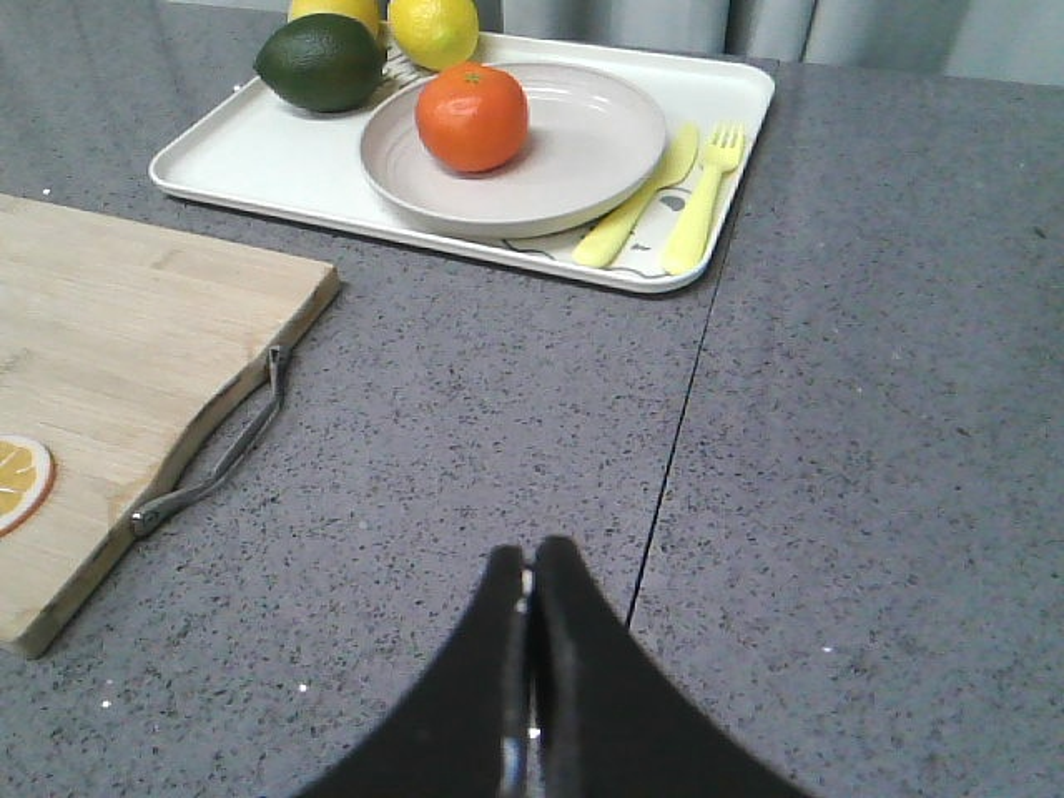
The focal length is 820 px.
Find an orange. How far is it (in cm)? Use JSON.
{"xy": [471, 115], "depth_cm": 50.1}
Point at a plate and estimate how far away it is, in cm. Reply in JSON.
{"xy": [596, 128], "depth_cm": 57.7}
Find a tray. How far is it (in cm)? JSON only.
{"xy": [260, 157], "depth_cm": 57.1}
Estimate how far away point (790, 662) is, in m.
0.307
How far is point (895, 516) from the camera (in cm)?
34.9
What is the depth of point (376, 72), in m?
0.599
